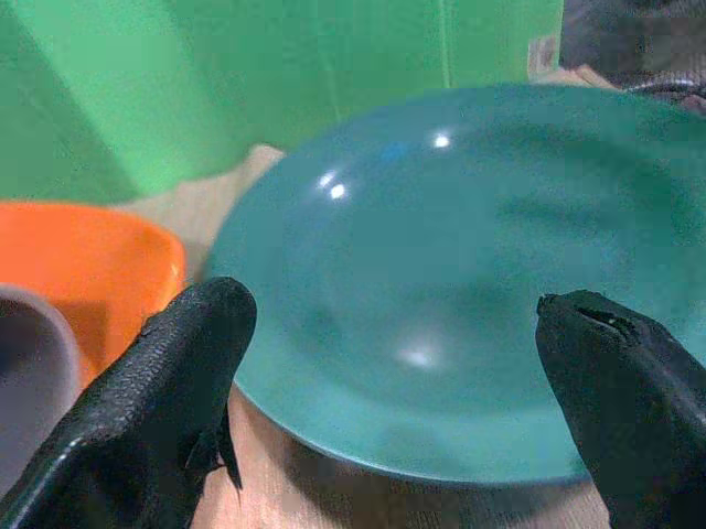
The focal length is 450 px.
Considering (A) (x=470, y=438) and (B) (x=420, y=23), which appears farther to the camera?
(B) (x=420, y=23)

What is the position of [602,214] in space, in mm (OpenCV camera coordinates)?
(109, -22, 199)

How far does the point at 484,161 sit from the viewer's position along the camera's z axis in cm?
24.6

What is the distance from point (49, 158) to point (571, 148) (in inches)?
12.88

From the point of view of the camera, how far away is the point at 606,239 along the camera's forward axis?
0.625 ft

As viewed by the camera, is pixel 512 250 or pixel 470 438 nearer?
pixel 470 438

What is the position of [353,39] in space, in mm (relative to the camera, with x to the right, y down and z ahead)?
(-2, -144, 287)

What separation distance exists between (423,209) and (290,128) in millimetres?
136

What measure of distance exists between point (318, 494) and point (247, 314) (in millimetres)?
88

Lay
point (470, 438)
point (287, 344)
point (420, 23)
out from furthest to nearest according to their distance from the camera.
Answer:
point (420, 23)
point (287, 344)
point (470, 438)

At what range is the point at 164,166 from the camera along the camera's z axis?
32.2cm

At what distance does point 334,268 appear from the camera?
0.217 metres

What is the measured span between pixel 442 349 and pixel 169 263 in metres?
0.115

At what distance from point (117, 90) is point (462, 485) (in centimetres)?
29.8

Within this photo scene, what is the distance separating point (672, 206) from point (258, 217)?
185 mm

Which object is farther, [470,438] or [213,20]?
[213,20]

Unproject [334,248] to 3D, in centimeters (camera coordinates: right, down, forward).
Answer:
(-1.1, -0.8, 22.7)

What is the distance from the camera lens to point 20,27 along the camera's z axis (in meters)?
0.256

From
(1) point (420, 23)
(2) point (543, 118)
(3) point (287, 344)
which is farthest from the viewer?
(1) point (420, 23)

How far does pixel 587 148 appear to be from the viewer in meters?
0.222

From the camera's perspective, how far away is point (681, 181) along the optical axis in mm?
185

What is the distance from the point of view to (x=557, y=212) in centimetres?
21.0

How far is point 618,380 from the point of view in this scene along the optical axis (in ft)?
0.236
